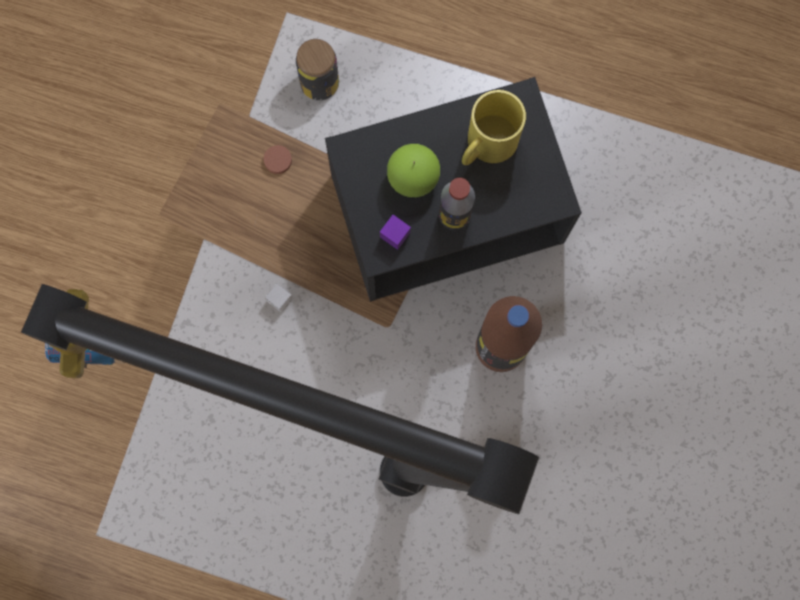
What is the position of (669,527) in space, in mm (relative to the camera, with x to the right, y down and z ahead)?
(449, 379, 2121)

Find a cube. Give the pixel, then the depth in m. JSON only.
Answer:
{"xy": [278, 297], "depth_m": 2.157}

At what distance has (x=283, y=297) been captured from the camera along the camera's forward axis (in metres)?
2.158

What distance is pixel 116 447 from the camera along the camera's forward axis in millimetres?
2959

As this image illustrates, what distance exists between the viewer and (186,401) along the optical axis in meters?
2.156

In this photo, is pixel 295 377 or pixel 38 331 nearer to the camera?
pixel 38 331

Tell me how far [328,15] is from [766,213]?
136.1 cm

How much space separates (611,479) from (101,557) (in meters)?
1.328

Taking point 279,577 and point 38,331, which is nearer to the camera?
point 38,331

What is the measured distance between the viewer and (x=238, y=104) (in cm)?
311.5

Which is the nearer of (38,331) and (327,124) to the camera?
(38,331)

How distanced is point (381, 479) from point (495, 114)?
1.974ft

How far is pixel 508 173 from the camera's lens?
6.604ft

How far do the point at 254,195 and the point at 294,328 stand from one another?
246 millimetres

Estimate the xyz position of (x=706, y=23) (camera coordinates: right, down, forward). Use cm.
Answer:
(76.1, -68.6, 315.9)

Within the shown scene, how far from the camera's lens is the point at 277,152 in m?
2.221

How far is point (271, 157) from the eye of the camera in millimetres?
2220

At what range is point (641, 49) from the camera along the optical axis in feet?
10.320
